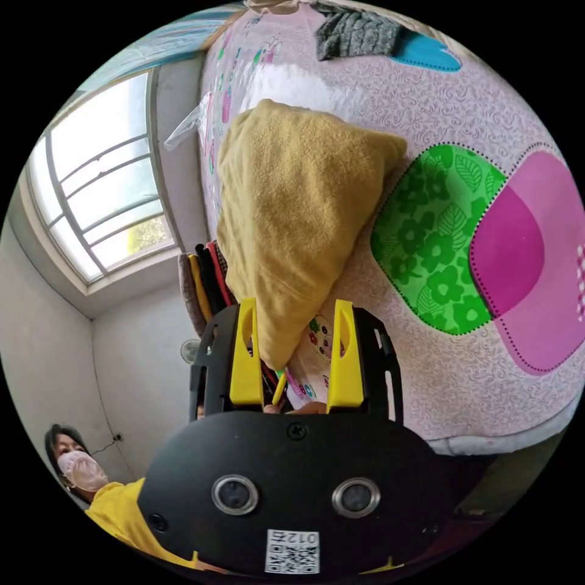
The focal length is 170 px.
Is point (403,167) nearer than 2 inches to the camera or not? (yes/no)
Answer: No.
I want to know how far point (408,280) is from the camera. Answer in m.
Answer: 0.110 meters.
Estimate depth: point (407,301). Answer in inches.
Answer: 4.4 inches.
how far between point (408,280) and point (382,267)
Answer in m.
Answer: 0.024 meters.
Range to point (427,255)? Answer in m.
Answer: 0.092 meters.
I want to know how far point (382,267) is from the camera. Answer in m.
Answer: 0.126 meters.
